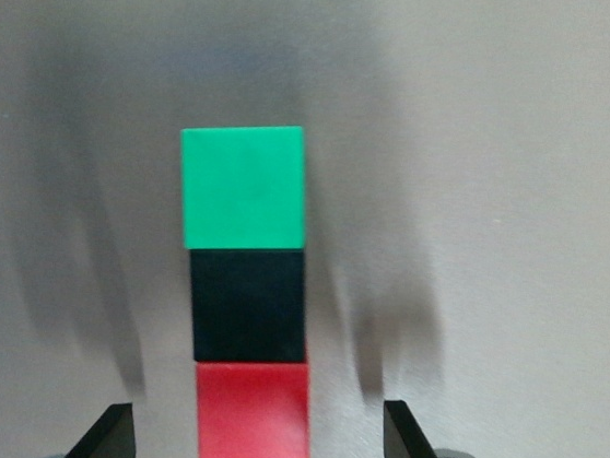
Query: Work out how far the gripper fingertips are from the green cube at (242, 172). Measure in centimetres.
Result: 9 cm
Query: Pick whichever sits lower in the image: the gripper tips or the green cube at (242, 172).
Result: the gripper tips
